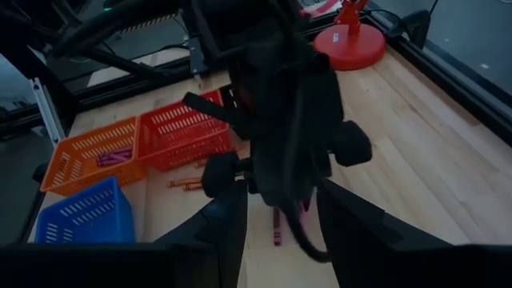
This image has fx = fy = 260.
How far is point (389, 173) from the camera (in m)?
0.359
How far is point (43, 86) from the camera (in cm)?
53.4
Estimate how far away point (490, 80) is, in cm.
153.4
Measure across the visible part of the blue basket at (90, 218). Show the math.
Actual size ≈ 11.7 cm
Edge pixels: (43, 210), (130, 210)
Size in pixels = 130 − 43 = 87 px
